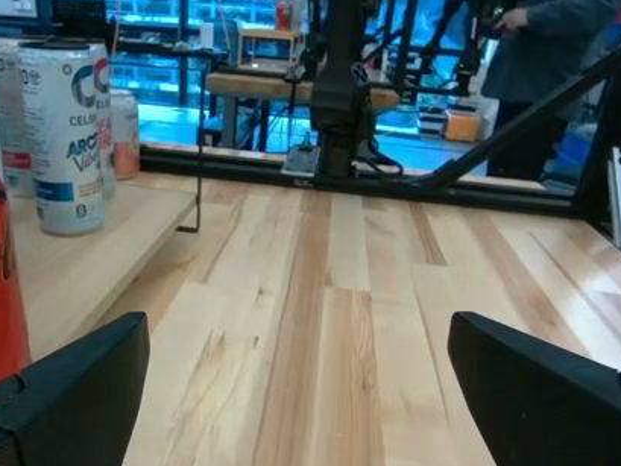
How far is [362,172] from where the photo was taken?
2.666ft

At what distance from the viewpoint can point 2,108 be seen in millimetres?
372

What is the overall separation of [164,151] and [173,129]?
307.1cm

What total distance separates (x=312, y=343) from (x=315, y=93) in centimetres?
42.3

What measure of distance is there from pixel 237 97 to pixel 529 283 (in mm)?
1895

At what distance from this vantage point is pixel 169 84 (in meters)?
4.341

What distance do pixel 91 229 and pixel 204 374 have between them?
18.5cm

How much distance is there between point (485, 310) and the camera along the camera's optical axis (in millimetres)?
484

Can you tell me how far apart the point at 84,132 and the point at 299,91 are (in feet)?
6.105

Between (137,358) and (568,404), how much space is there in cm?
7.4

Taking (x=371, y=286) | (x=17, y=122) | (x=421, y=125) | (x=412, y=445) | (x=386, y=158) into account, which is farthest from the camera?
(x=421, y=125)

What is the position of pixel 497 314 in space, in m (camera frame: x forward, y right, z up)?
(0.478, 0.172, -0.077)

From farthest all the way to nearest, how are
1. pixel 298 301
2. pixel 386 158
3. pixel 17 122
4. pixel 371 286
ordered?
pixel 386 158 → pixel 371 286 → pixel 298 301 → pixel 17 122

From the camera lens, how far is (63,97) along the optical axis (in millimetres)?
373

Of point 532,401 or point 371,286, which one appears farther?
point 371,286

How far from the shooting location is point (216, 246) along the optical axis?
539 mm

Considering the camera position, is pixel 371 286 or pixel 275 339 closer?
pixel 275 339

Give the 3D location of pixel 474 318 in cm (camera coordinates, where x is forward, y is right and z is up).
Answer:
(10.4, 3.3, -1.8)

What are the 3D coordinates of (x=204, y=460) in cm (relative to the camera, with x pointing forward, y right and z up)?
(27.2, -6.1, -13.1)

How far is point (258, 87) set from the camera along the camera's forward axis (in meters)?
2.134

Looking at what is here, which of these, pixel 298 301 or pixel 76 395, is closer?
pixel 76 395

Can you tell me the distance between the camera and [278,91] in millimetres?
2158

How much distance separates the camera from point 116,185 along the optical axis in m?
0.534
